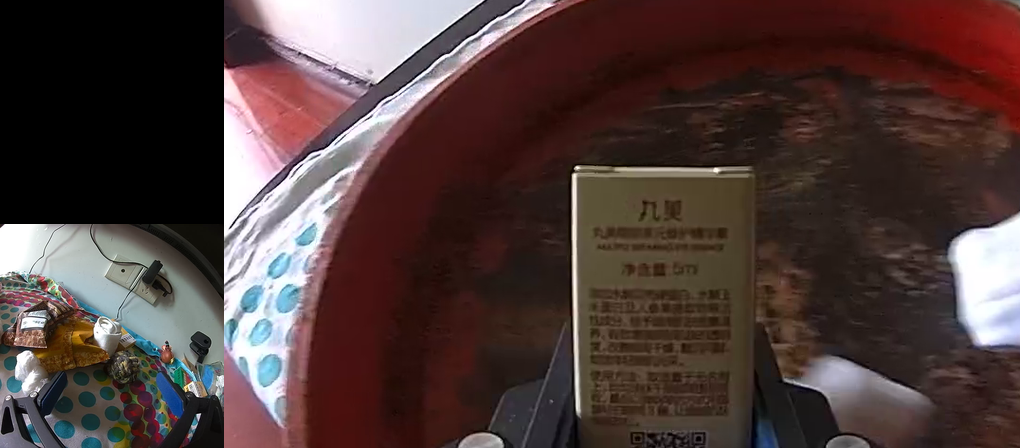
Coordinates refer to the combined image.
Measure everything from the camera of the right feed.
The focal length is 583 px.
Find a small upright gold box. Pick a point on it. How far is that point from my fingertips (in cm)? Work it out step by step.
Where the fingertips would meet: pixel (662, 336), depth ≈ 13.1 cm
Small upright gold box: pixel (664, 334), depth ≈ 8.7 cm
Forward = object depth − fingertip depth = 8.7 − 13.1 = -4.4 cm
Right of the fingertips ≈ 0.0 cm
Down from the fingertips ≈ -1.2 cm
Straight-line distance = √(forward² + right² + down²) = √((-4.4)² + 0.0² + (-1.2)²) = 4.6 cm
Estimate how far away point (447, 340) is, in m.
0.177
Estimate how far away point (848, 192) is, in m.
0.209
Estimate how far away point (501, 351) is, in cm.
17.4
